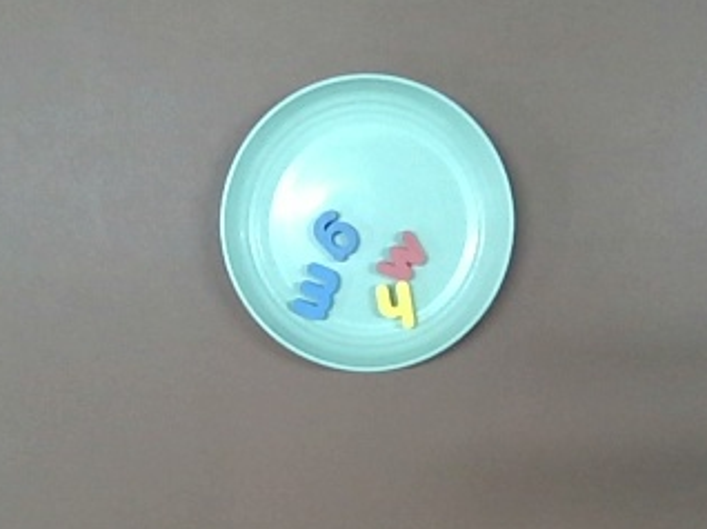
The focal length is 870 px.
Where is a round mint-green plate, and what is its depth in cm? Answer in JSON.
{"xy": [363, 161], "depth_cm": 59.4}
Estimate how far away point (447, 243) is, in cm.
60.3
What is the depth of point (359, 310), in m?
0.611
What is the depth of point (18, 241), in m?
0.608
